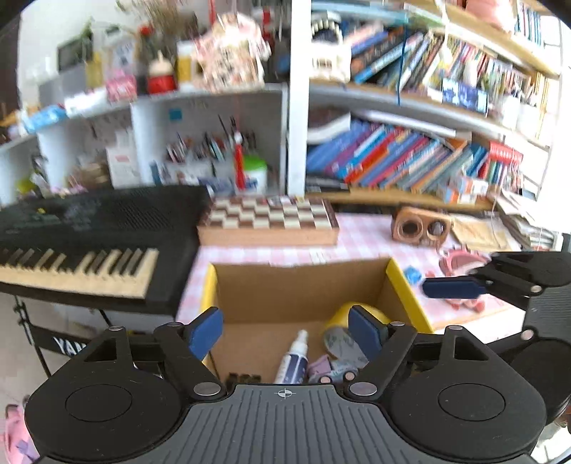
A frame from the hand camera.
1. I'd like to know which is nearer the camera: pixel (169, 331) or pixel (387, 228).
Pixel (169, 331).
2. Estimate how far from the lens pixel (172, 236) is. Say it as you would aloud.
Fifty-one centimetres.
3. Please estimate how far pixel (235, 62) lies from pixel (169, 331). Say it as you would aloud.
Fifty-five centimetres.
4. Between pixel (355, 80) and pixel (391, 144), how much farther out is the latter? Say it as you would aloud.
Thirteen centimetres.
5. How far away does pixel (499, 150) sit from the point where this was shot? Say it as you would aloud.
Sixty-seven centimetres.
